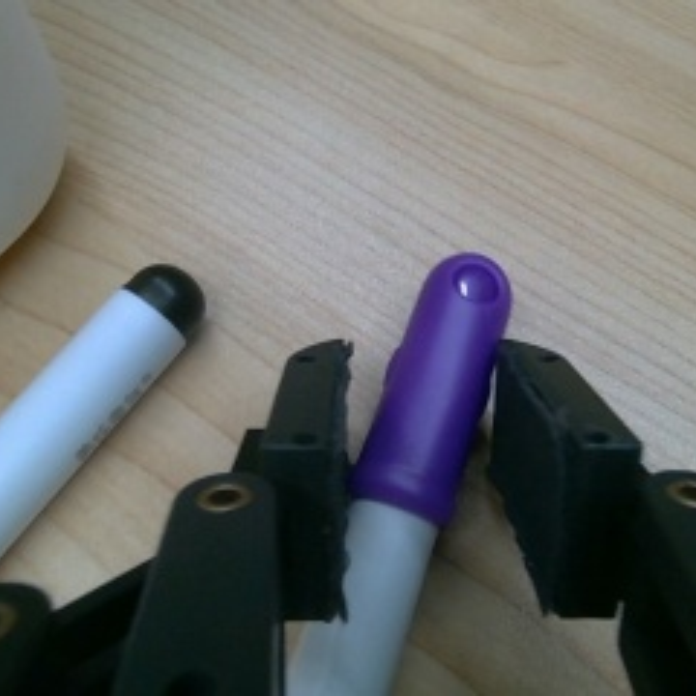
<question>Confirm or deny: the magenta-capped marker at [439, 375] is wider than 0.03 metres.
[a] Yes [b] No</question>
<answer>[b]</answer>
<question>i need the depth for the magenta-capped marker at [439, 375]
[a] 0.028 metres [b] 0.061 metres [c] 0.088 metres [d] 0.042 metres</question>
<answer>[c]</answer>
